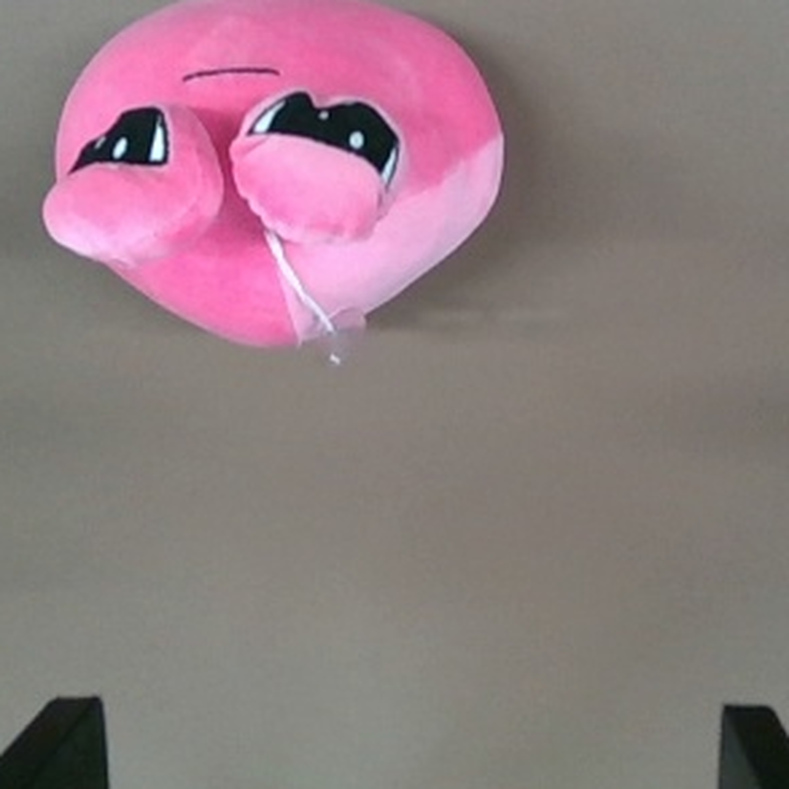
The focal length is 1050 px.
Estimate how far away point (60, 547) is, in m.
0.597
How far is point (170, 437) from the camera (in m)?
0.573
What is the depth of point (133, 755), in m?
0.647
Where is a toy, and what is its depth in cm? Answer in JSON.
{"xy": [276, 154], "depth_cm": 32.8}
